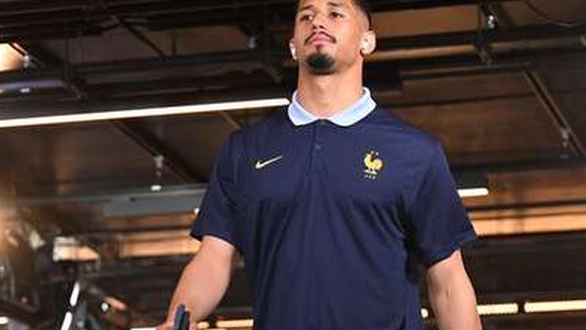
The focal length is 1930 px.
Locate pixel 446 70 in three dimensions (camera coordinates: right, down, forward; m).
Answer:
(0.66, -0.41, 8.32)

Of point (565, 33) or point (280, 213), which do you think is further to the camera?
point (565, 33)

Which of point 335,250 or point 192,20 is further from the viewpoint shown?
point 192,20

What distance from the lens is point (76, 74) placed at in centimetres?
820

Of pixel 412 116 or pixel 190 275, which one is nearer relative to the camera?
pixel 190 275

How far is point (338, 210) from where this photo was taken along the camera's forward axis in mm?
3370

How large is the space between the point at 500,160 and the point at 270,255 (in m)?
7.69

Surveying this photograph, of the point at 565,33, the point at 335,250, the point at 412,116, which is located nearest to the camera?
the point at 335,250

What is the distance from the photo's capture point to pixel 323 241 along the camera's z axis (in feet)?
11.0

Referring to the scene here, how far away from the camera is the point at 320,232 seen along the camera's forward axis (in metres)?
3.36

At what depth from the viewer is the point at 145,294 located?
1367 centimetres

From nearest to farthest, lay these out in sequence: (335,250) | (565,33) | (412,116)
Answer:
(335,250) < (565,33) < (412,116)

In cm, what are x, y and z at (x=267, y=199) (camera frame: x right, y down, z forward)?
(-5, 6, 342)

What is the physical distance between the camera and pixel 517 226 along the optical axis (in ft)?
40.5

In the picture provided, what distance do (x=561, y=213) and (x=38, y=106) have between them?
4.82 m

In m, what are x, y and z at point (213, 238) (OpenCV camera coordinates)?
(-0.15, 0.13, 3.52)

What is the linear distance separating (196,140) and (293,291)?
7180 mm

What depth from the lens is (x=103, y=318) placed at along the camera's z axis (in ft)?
40.9

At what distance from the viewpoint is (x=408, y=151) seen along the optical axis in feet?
11.2

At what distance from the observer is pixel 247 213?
3.46 m

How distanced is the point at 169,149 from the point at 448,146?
155 centimetres

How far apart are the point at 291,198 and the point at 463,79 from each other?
6.19 meters

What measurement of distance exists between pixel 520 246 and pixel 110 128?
2.82 meters
